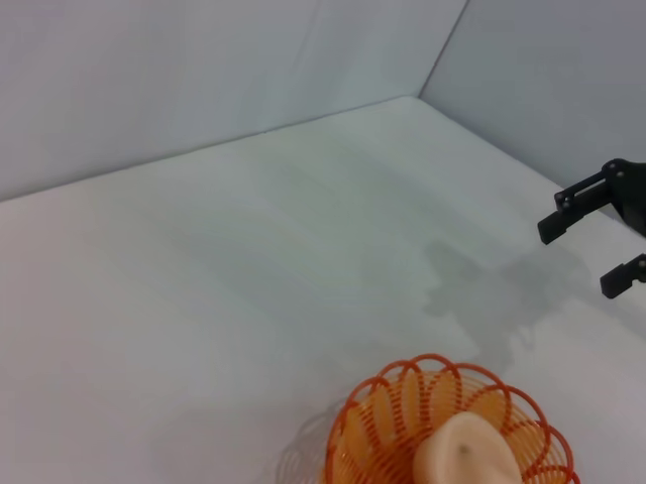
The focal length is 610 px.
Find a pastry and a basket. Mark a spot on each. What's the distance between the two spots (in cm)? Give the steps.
Pastry: at (463, 457), depth ≈ 34.0 cm
Basket: at (379, 425), depth ≈ 36.7 cm
Difference across the image ≈ 4.5 cm
Depth difference = 36.7 − 34.0 = 2.7 cm
Distance = √(difference across the image² + depth difference²) = √(4.5² + 2.7²) = 5.2 cm
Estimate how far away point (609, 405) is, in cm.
52.0
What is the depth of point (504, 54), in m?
0.874
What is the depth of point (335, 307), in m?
0.485
